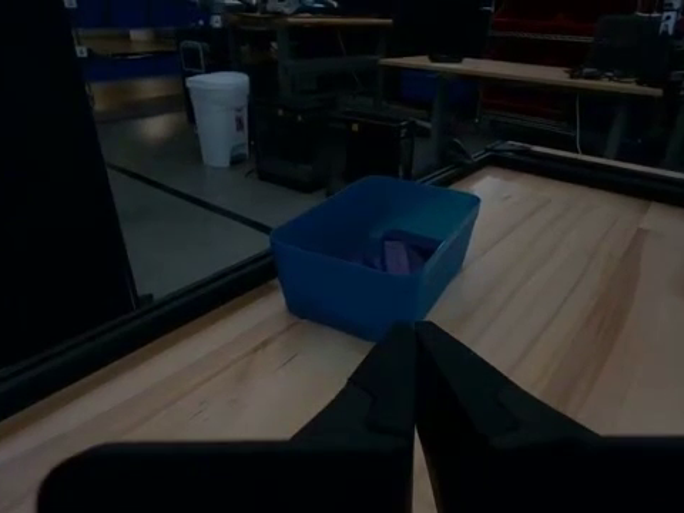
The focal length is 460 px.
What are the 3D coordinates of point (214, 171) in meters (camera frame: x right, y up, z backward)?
(-0.912, 0.608, -3.388)

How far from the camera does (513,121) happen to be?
153.77 inches

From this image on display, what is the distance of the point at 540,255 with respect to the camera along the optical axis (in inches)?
18.55

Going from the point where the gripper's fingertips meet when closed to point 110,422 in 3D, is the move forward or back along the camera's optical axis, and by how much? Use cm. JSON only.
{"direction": "forward", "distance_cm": 17.4}

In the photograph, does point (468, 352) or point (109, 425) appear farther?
point (109, 425)

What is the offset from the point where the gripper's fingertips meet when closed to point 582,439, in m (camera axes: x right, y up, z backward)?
(0.003, 0.005, 0.072)

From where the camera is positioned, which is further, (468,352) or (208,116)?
(208,116)

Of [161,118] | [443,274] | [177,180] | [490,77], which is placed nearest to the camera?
[443,274]

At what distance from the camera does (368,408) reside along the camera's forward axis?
6.4 cm

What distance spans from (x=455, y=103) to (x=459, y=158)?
3.87m

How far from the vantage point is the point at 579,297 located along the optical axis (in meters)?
0.40

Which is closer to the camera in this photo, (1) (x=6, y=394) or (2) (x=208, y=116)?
(1) (x=6, y=394)

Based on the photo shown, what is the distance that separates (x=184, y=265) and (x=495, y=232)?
1.91 metres

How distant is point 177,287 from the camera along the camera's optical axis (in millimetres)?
2029

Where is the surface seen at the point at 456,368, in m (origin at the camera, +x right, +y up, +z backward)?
(0.019, -0.019, -0.077)

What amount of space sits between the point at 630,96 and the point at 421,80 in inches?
85.89

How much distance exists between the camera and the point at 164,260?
2.24 metres

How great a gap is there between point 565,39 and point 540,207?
366.0cm

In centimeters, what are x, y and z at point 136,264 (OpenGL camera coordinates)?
(-95.1, -3.8, -219.7)

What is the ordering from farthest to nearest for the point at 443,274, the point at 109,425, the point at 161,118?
the point at 161,118 → the point at 443,274 → the point at 109,425

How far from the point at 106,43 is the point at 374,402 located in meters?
4.65

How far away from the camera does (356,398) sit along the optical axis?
67 millimetres

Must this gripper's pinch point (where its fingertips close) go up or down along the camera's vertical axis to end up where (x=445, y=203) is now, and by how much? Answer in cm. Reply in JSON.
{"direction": "up", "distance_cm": 7.3}

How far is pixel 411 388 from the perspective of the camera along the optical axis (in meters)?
0.07

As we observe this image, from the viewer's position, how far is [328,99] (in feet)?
10.42

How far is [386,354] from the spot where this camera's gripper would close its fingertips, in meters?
0.03

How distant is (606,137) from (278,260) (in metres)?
3.03
